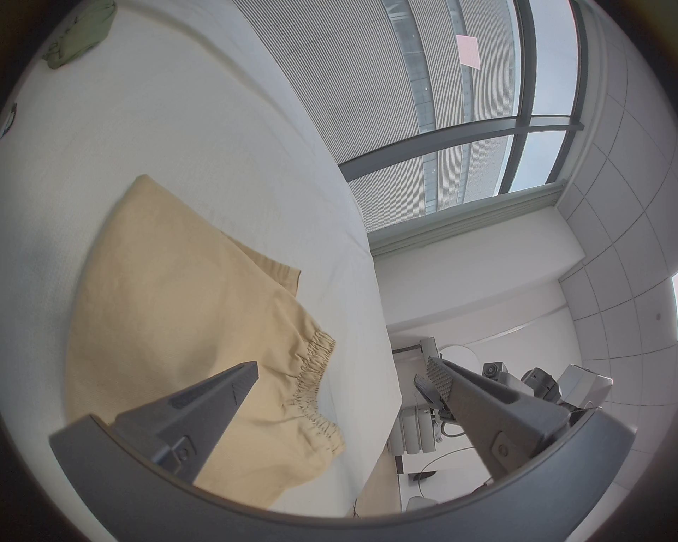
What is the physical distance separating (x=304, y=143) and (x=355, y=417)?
2.562ft

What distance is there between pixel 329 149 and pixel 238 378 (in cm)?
142.2

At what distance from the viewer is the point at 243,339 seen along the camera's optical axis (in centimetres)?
13.4

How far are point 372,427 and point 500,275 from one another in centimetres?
198.8

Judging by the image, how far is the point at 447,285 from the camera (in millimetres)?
1737

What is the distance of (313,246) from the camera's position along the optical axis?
38.0 centimetres

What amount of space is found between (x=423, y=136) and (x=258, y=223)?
4.694ft

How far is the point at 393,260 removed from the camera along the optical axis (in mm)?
2044

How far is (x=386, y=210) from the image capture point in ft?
5.449

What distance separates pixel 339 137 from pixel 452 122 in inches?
33.58

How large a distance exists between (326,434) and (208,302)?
163 mm

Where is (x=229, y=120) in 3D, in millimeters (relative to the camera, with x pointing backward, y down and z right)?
(-202, -230, -168)

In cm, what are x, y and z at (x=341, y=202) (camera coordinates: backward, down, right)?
(-80.5, -31.3, 1.2)

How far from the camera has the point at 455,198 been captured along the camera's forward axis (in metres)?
1.583

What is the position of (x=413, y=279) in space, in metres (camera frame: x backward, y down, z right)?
(-1.894, 0.087, 0.808)

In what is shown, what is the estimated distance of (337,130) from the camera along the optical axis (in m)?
1.035

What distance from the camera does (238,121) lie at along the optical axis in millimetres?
222

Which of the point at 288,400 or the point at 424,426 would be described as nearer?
the point at 288,400

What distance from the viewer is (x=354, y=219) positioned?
3.295 ft

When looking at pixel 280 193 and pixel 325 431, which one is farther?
pixel 280 193

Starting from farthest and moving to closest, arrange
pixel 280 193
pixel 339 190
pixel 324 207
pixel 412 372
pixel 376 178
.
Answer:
pixel 412 372, pixel 376 178, pixel 339 190, pixel 324 207, pixel 280 193

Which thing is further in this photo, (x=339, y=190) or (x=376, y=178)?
(x=376, y=178)

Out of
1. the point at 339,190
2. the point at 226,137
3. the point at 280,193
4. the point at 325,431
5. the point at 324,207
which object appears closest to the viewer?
the point at 325,431
